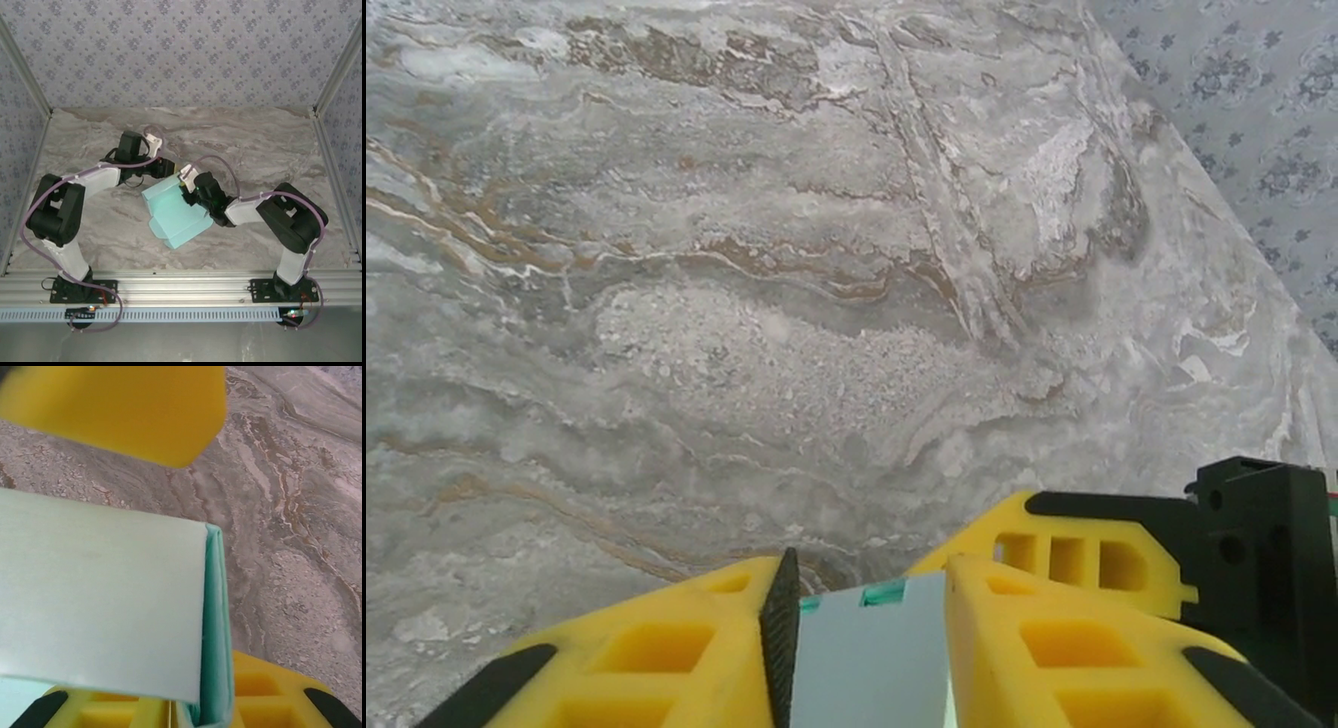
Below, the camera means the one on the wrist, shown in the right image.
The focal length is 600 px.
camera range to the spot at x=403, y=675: 13.9 centimetres
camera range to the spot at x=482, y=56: 20.3 centimetres
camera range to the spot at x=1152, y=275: 41.0 centimetres
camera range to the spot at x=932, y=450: 24.9 centimetres
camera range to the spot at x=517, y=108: 20.3 centimetres
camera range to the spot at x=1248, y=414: 41.5 centimetres
